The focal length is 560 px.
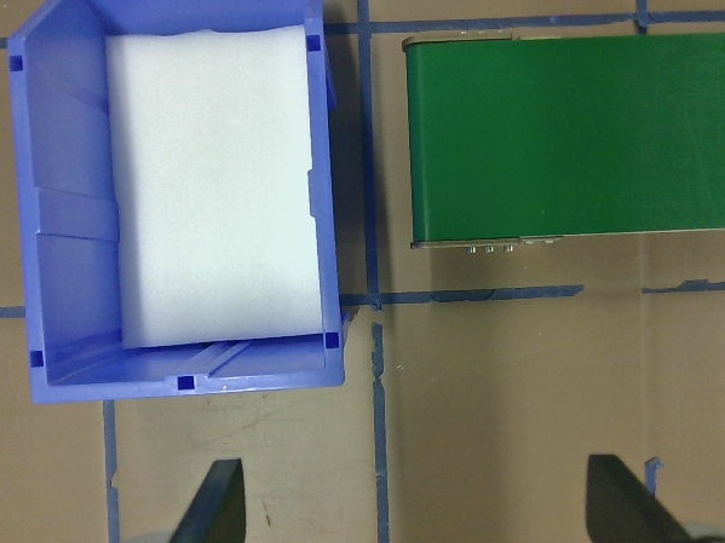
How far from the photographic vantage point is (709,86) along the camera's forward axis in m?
0.414

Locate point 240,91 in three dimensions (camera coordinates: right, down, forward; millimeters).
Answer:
(-99, -146, 454)

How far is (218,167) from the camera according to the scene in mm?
454

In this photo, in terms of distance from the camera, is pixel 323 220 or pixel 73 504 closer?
pixel 323 220

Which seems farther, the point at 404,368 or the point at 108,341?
the point at 404,368

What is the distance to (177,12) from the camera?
1.450 ft

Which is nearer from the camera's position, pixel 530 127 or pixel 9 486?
pixel 530 127

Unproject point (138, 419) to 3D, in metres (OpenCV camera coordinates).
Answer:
(-0.198, 0.131, 0.499)

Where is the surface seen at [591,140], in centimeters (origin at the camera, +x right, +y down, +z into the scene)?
(17.1, -9.8, 41.6)

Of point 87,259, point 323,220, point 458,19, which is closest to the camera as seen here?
point 323,220

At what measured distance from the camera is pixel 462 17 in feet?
1.587

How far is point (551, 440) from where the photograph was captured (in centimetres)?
49.1

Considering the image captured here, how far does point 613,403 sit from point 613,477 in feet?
1.323

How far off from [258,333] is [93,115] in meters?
0.212

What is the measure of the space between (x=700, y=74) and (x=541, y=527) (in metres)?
0.394

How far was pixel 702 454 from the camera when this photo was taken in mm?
488

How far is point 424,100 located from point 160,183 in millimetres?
220

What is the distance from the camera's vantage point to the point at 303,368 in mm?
369

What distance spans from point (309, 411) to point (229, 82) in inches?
11.27

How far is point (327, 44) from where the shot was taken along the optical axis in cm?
48.7

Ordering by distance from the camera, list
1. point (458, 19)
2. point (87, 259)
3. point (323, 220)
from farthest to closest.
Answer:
1. point (458, 19)
2. point (87, 259)
3. point (323, 220)

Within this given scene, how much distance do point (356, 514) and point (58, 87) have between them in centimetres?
41.5

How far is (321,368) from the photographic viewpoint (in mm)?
364
